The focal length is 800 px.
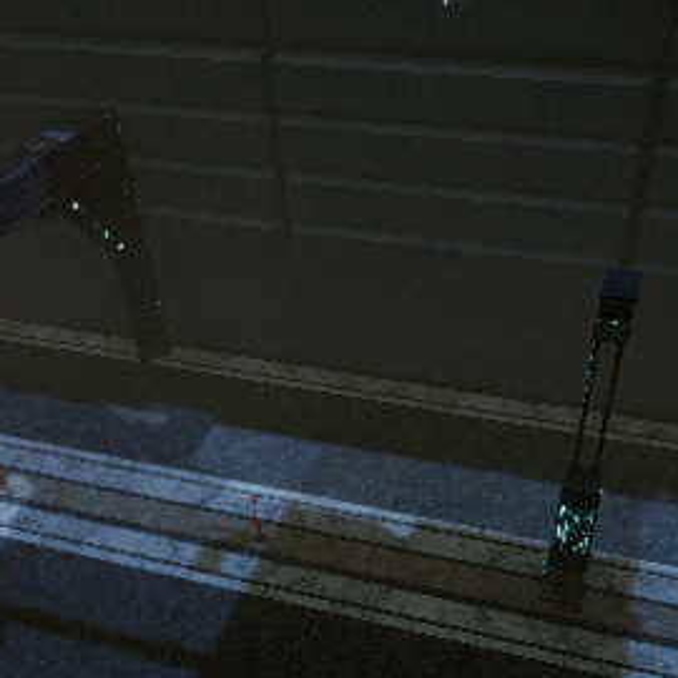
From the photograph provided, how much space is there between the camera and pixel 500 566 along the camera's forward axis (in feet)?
39.2

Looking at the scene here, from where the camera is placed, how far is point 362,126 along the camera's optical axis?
13.6m

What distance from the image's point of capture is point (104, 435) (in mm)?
15218

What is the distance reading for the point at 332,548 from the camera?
1243 centimetres

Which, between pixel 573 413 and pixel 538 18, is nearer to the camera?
pixel 538 18

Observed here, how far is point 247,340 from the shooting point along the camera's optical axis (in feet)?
55.9

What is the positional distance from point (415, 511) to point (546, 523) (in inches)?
84.4

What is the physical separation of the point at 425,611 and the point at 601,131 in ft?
24.7

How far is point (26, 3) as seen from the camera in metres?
14.7

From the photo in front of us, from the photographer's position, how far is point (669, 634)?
10.6 metres

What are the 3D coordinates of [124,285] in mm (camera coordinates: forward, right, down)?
(16089, -4104, -902)

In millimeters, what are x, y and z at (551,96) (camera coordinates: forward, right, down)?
(12254, 3129, -3424)

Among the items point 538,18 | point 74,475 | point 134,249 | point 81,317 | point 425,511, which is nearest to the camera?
point 538,18

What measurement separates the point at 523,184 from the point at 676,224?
8.00ft

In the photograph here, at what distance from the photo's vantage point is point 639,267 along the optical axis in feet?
43.1

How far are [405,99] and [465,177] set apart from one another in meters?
1.50

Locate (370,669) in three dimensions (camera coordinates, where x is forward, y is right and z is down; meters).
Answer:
(10.54, 0.44, 4.60)

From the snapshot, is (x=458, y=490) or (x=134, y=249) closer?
(x=458, y=490)

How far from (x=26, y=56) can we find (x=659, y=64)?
1037 centimetres

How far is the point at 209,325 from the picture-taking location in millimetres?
17167

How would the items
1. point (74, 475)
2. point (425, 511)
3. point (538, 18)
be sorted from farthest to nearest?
point (74, 475) > point (425, 511) > point (538, 18)

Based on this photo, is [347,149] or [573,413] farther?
[573,413]

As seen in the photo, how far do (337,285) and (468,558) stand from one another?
592 cm
